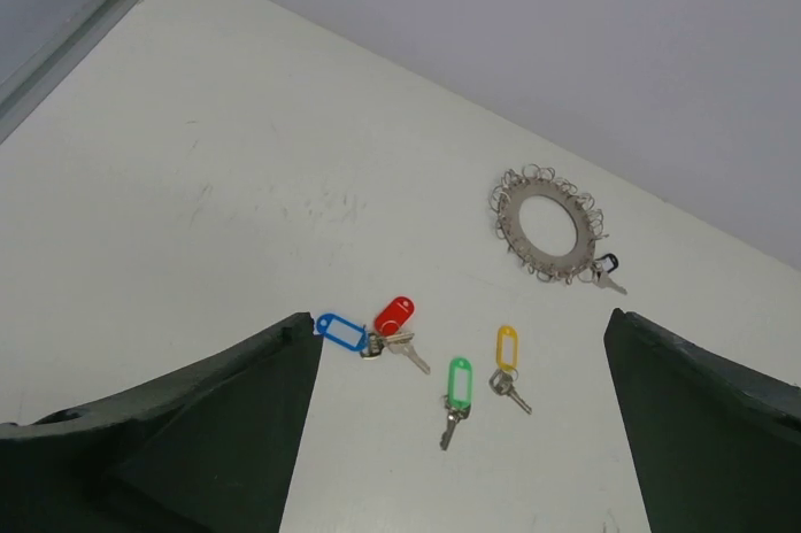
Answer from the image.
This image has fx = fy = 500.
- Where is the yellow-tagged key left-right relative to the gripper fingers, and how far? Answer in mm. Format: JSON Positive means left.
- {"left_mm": -33}
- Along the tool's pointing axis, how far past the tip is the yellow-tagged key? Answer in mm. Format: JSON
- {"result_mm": 196}
